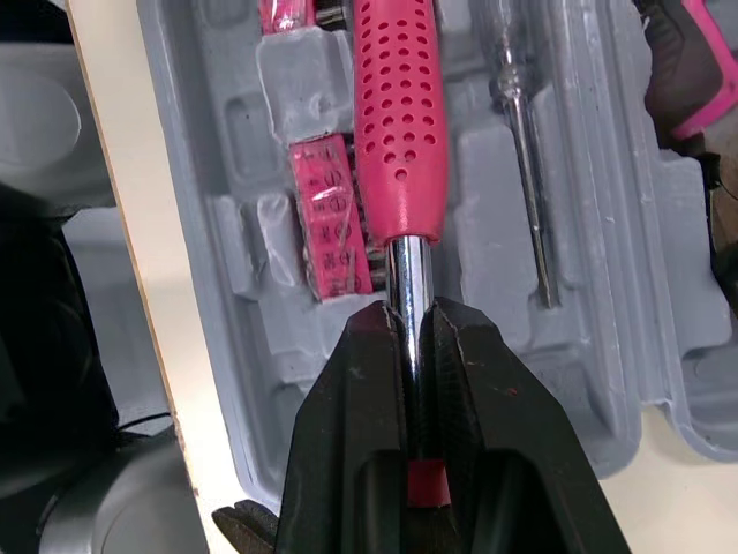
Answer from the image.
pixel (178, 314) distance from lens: 15.6 cm
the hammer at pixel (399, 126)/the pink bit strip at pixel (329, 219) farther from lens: the pink bit strip
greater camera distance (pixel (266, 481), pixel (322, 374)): pixel (266, 481)
